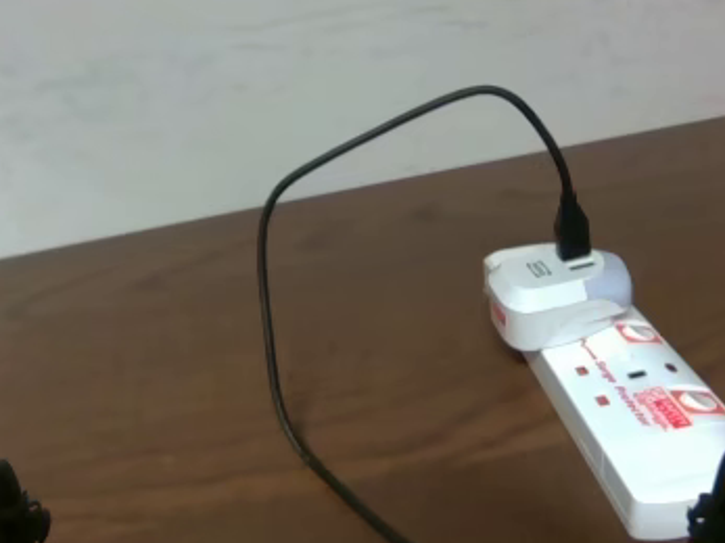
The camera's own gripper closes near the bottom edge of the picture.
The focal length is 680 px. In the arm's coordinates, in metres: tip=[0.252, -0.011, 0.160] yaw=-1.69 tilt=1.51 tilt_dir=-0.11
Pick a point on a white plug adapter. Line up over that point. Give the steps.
White plug adapter: at (552, 289)
Where the gripper would land: below the image
Error right in the image: about 0.079 m
Error up in the image: about 0.225 m
Image right, in the arm's axes = (cos(yaw), sin(yaw)) = (cos(-1.69), sin(-1.69)) = (-0.119, -0.993)
Image up, in the arm's axes = (-sin(yaw), cos(yaw)) = (0.993, -0.119)
Move = error right * image right + error up * image up = 0.079 * (-0.119, -0.993) + 0.225 * (0.993, -0.119) = (0.214, -0.105) m
Target = tip + move = (0.252, -0.011) + (0.214, -0.105) = (0.466, -0.116) m
Length of the move = sqrt(0.214^2 + (-0.105)^2) = 0.238 m
Lined up before moving (within 0.02 m)? 0.238 >= 0.02, so no
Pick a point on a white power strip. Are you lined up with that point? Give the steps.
White power strip: at (642, 404)
Where the gripper would land: below the image
Error right in the image: about 0.103 m
Error up in the image: about 0.171 m
Image right, in the arm's axes = (cos(yaw), sin(yaw)) = (cos(-1.69), sin(-1.69)) = (-0.119, -0.993)
Image up, in the arm's axes = (-sin(yaw), cos(yaw)) = (0.993, -0.119)
Move = error right * image right + error up * image up = 0.103 * (-0.119, -0.993) + 0.171 * (0.993, -0.119) = (0.158, -0.123) m
Target = tip + move = (0.252, -0.011) + (0.158, -0.123) = (0.410, -0.134) m
Length of the move = sqrt(0.158^2 + (-0.123)^2) = 0.200 m
Lined up (within 0.02 m)? 0.200 >= 0.02, so no
